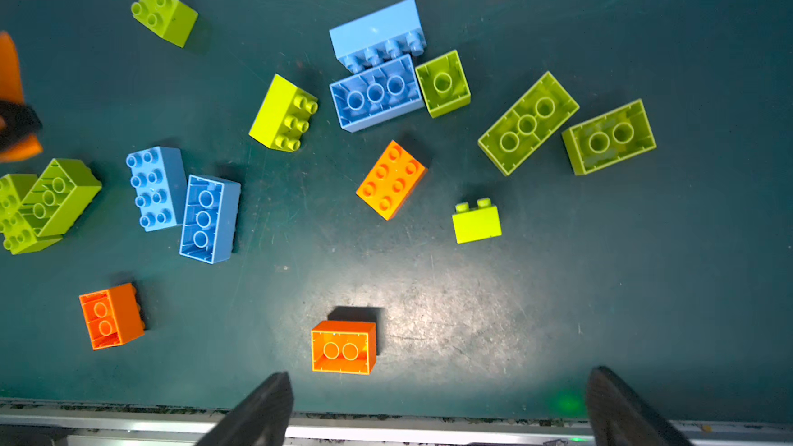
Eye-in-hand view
- Would telling the robot to swing its gripper leftward in the camera frame send it away from it or toward it, with respect to the orange two-tube brick at <112, 311>? Format: JSON
- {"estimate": "toward it"}
- In 'from the camera, the small green brick at <442, 80> is on the ___ of the orange two-tube brick at <112, 311>', which option is correct, left or right? Format: JSON
- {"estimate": "right"}
- If you crop this photo a little at a time from the top edge, which of the orange two-tube brick at <112, 311> or the small green brick at <442, 80> gets cut off first? Format: JSON
- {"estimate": "the small green brick"}
